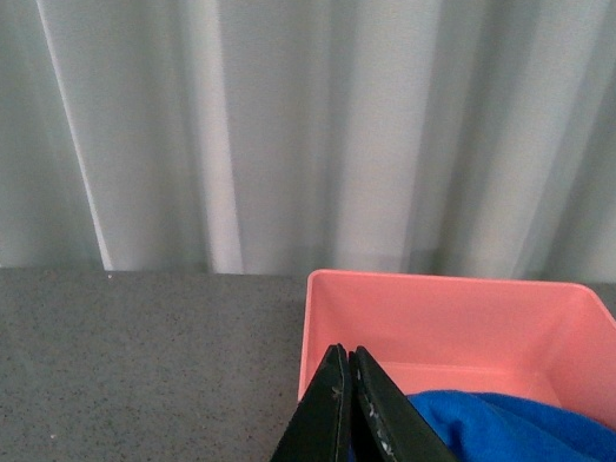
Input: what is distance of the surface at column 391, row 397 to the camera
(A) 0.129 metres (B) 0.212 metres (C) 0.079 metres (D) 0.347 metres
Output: (C) 0.079 metres
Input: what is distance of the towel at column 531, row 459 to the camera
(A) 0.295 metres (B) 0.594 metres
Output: (A) 0.295 metres
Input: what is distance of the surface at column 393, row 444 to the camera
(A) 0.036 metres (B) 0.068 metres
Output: (B) 0.068 metres
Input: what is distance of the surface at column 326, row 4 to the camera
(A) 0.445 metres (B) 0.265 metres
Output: (A) 0.445 metres
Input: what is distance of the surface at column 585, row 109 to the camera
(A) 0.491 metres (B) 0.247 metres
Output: (A) 0.491 metres
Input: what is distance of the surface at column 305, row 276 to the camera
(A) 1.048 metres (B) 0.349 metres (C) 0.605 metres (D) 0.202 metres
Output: (C) 0.605 metres
